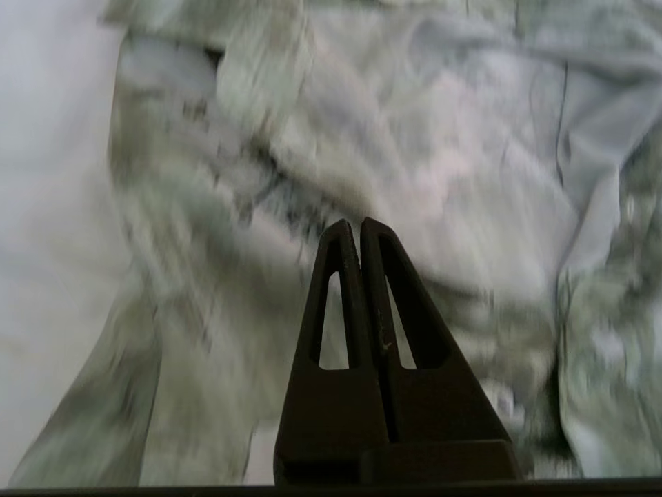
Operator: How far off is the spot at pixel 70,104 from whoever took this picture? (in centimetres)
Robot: 20.9 cm
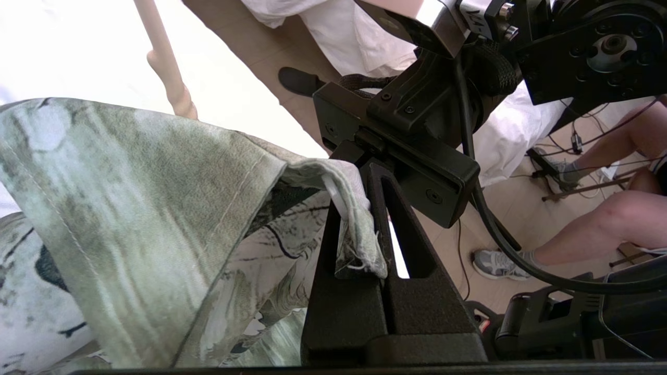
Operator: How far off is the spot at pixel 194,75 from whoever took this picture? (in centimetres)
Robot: 58.9 cm
